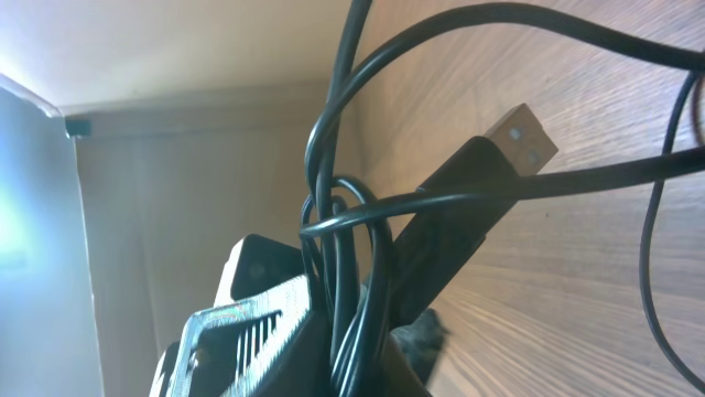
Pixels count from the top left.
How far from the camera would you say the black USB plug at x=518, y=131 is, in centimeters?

9.8cm

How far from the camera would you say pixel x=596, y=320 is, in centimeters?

24.2cm

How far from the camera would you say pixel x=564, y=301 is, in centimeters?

27.0cm

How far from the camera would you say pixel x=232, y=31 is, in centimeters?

69.5cm

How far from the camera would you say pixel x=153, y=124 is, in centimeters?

94.3cm

